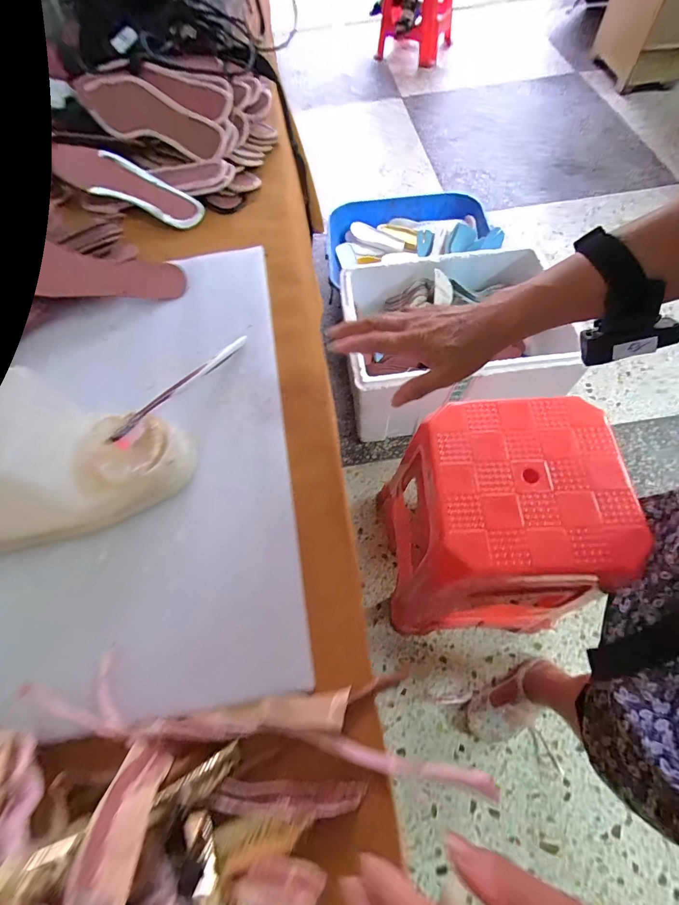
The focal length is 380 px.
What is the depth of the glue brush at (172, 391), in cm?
37.8
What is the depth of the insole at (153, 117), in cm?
55.6
